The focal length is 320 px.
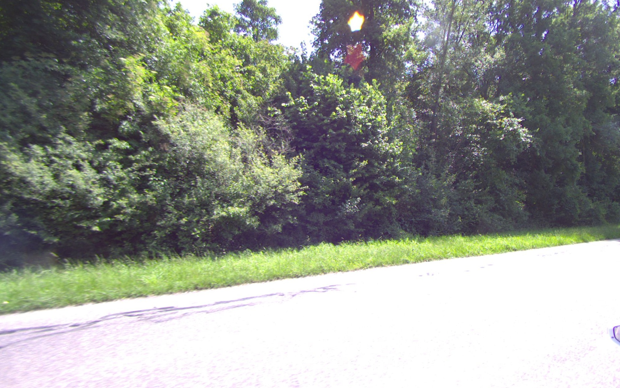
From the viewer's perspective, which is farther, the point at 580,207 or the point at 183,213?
the point at 580,207

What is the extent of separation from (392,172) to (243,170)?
5.37m

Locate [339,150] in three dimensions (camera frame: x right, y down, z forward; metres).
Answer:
(1.05, -1.48, 11.42)

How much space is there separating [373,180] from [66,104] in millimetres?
8853

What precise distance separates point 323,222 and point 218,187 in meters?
4.09

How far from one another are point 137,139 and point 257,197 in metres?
3.37

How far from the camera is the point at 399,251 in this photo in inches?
313

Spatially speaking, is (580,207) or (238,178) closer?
(238,178)

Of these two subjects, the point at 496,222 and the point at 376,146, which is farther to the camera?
the point at 496,222

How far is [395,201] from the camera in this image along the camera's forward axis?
446 inches

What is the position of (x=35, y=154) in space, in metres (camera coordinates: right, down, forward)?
(-5.46, -0.76, 6.42)

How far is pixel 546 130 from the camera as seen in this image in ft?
56.4

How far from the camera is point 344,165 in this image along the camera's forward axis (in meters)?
11.6

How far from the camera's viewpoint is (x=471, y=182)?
605 inches

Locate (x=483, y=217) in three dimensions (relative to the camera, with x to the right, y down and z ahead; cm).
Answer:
(810, 106, 1503)

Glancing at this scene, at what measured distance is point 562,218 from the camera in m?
20.1

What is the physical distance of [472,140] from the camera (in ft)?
60.4

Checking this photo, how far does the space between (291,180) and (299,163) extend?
2.74 ft

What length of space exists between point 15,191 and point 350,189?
8249mm

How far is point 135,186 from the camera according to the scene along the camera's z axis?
7.52m

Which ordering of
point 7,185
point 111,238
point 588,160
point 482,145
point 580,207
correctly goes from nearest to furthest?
point 111,238 < point 7,185 < point 482,145 < point 580,207 < point 588,160

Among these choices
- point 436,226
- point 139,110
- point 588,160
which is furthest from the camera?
point 588,160

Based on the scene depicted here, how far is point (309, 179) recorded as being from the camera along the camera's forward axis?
34.4ft
